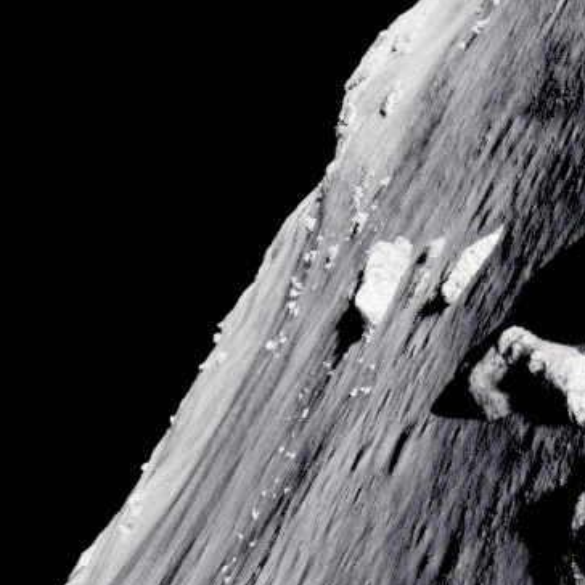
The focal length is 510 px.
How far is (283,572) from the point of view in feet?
59.2

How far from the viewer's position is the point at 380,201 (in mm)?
62007

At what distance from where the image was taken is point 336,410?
23993 mm

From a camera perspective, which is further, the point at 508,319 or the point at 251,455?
the point at 251,455

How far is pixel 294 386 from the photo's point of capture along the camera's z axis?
41.1 meters

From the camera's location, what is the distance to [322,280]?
72489mm

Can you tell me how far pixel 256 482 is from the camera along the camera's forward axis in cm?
3209

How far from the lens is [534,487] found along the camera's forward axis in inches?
309

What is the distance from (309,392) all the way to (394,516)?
20979 mm

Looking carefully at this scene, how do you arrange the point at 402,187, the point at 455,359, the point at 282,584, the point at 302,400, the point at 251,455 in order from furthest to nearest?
1. the point at 402,187
2. the point at 251,455
3. the point at 302,400
4. the point at 282,584
5. the point at 455,359

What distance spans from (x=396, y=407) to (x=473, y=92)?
112 feet

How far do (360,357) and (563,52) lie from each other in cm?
1784

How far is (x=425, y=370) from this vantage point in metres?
16.4

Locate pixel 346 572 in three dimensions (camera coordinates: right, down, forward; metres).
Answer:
(1.49, 7.16, 13.44)

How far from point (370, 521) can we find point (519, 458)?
630 cm

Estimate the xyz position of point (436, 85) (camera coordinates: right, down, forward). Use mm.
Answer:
(21868, -31062, 73508)

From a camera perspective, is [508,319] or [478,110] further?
[478,110]

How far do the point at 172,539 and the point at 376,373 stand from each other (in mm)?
41913

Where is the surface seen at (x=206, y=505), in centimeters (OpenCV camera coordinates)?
(-695, 1825, 4673)

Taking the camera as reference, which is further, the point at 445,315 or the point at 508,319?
the point at 445,315

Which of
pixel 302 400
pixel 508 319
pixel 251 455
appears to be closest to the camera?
pixel 508 319

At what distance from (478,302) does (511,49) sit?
96.8 feet

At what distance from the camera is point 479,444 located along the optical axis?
10.4 m
